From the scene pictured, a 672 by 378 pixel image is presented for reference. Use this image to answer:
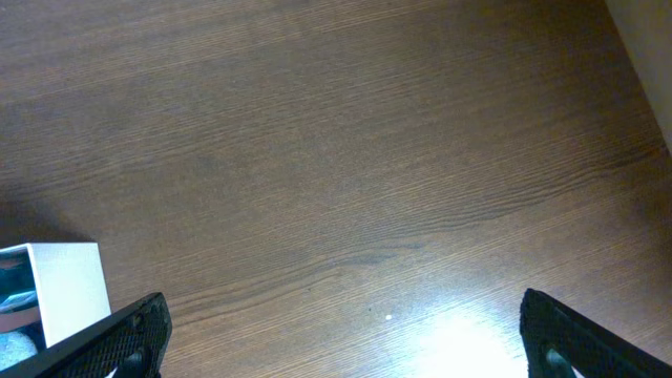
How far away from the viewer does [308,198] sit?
37.4 centimetres

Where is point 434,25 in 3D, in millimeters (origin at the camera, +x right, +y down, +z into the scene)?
(129, -206, 432)

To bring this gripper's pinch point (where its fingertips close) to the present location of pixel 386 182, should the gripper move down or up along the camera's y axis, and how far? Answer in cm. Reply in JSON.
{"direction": "up", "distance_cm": 4.1}

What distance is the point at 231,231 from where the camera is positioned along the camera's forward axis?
35.8cm

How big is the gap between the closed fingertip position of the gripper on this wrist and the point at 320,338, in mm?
287

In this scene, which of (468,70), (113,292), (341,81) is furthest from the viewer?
(468,70)

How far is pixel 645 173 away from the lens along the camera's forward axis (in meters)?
0.441

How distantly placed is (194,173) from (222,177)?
29mm

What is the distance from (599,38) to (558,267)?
1.057 ft

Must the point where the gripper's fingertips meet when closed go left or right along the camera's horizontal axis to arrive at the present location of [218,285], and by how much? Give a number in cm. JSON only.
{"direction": "left", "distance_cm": 11.7}

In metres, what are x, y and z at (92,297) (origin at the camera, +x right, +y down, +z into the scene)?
(-0.219, 0.100, 0.307)

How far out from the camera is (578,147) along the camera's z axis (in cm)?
43.2

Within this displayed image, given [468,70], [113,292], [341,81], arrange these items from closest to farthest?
[113,292] → [341,81] → [468,70]

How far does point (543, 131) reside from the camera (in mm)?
429

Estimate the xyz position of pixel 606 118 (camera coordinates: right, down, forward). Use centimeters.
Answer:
(36.1, -9.2, 44.5)

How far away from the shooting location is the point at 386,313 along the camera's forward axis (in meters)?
0.367

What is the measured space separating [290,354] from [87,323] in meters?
0.185

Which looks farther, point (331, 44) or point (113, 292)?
point (331, 44)

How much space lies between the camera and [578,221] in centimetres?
41.6

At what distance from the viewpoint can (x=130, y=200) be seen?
1.143 feet

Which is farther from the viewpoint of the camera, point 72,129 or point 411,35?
point 411,35

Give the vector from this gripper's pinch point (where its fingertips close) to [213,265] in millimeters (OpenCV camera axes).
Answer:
(-123, 45, 255)

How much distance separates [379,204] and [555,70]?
11.97 inches

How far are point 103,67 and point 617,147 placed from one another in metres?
0.630

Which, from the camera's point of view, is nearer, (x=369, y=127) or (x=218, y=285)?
(x=218, y=285)

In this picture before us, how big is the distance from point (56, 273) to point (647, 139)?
67.6cm

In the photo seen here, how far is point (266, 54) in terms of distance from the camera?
1.292 feet
